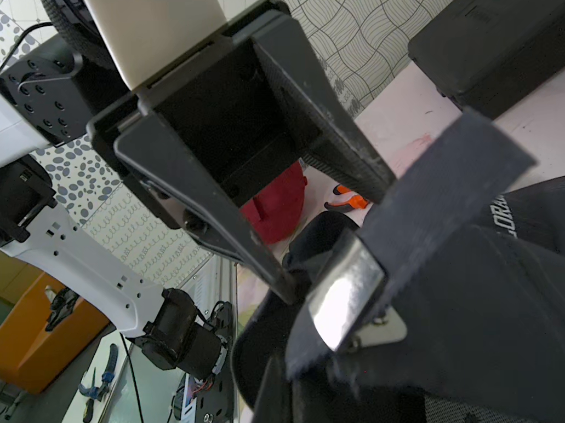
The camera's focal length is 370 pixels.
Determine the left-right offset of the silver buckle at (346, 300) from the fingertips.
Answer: 0.013 m right
